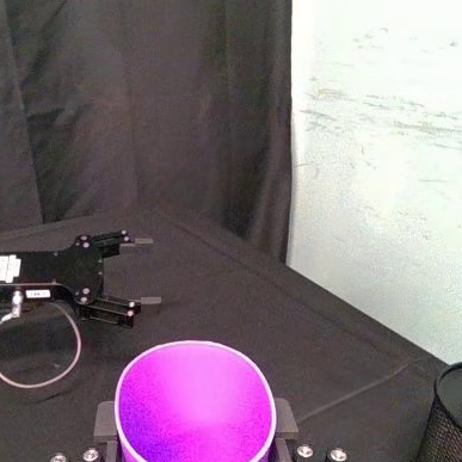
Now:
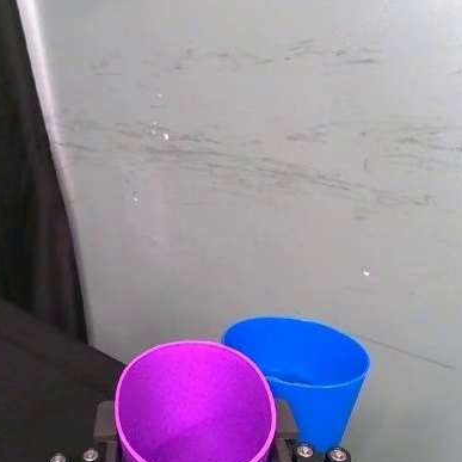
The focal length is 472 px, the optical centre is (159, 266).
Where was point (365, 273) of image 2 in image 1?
out of view
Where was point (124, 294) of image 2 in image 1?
[331, 258]
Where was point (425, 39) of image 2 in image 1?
out of view
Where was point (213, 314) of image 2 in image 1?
[425, 291]
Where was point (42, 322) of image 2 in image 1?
[276, 261]
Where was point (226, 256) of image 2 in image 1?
[457, 236]
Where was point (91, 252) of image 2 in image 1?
[306, 214]
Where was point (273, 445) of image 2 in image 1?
on the gripper
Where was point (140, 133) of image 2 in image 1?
[390, 106]
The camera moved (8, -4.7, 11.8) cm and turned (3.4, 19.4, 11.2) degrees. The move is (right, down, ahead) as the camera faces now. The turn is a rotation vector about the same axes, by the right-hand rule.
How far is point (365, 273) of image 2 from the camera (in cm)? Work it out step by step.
Match in image 1: out of view, so can't triangulate
Depth: about 55.9 cm
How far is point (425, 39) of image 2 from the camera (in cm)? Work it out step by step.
Match in image 1: out of view, so can't triangulate
Depth: about 43.2 cm
